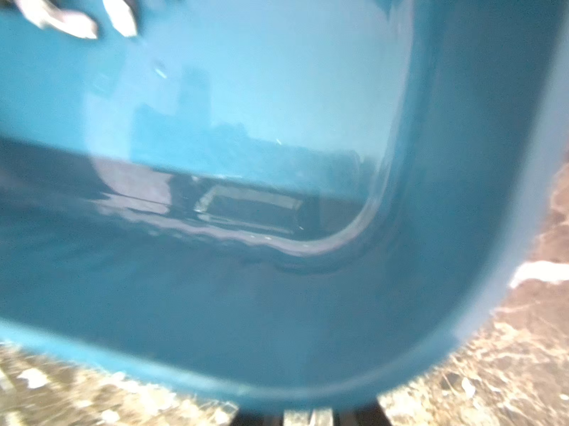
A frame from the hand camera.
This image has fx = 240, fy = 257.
Q1. Camera distance of the surface at (500, 358)?
A1. roughly 0.10 m

Q2. What's the camera depth reading for the surface at (200, 183)?
A2. roughly 0.12 m

Q3. I want to know how far the surface at (223, 66) is from the camera.
A3. roughly 0.11 m

Q4. Which has the lower depth value, the surface at (279, 197) or the surface at (541, 128)?
A4. the surface at (541, 128)

Q5. what depth is the surface at (308, 26) at
A5. roughly 0.10 m

